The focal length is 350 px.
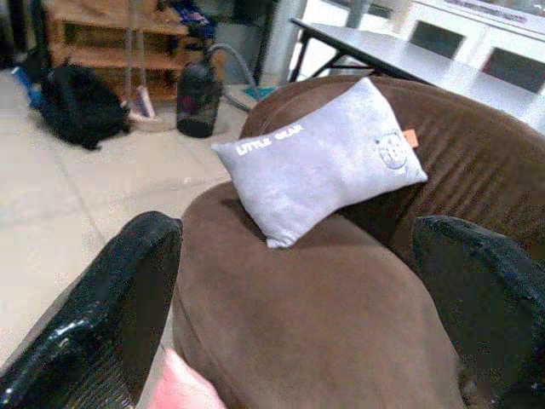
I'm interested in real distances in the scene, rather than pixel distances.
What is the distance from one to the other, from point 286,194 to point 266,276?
16.0cm

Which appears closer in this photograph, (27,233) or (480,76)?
(27,233)

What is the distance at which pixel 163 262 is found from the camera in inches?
3.35

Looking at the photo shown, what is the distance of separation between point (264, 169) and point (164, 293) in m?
0.601

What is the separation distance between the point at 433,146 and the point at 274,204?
1.319 feet

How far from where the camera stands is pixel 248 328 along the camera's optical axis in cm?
56.2

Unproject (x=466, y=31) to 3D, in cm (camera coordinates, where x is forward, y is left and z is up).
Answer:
(141.8, -79.3, 70.4)

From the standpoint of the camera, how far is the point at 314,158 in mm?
692

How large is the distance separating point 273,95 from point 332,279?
465 millimetres

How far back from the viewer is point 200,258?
0.660 m

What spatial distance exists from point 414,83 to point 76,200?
1153 millimetres

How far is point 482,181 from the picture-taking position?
719mm

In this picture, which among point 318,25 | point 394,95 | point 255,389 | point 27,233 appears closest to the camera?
point 255,389

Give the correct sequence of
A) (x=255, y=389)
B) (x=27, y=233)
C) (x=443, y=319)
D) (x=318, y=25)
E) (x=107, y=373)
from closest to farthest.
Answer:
1. (x=107, y=373)
2. (x=443, y=319)
3. (x=255, y=389)
4. (x=27, y=233)
5. (x=318, y=25)

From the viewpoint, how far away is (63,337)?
5.4cm

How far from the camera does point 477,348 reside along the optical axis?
0.077 meters

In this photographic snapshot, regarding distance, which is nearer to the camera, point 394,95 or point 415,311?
point 415,311

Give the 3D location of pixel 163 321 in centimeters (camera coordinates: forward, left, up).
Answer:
(9.0, 2.9, -3.1)

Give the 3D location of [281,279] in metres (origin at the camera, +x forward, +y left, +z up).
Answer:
(0.639, -0.015, -0.142)

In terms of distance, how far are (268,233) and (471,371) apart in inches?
23.94

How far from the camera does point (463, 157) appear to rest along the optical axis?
29.60 inches

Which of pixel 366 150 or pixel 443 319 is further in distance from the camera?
pixel 366 150

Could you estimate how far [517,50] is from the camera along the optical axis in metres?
1.306
